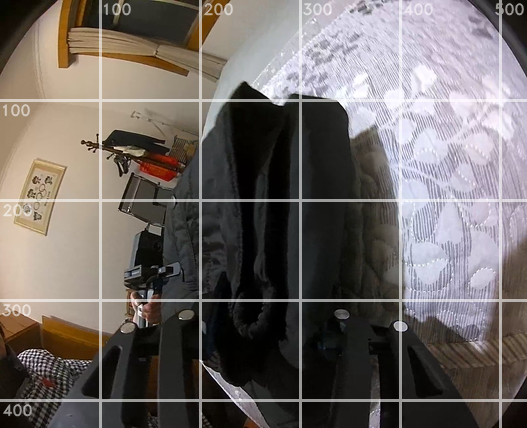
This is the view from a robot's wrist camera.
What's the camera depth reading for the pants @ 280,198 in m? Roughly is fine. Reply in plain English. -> Somewhere near 0.1 m.
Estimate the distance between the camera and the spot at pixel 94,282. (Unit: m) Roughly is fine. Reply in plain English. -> The camera is 1.5 m from the spot at pixel 94,282.
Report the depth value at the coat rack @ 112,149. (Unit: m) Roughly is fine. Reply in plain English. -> Maybe 1.6 m.
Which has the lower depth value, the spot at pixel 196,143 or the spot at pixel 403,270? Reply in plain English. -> The spot at pixel 403,270, it seems.
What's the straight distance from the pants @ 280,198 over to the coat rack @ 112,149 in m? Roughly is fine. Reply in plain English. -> That's roughly 2.3 m.
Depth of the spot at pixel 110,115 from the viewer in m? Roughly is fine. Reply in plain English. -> That's 1.8 m.
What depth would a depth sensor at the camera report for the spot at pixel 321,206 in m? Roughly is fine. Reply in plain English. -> Its depth is about 0.1 m.
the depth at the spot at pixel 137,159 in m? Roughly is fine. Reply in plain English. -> About 1.8 m from the camera.
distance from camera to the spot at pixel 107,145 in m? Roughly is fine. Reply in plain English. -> It's 1.6 m away.
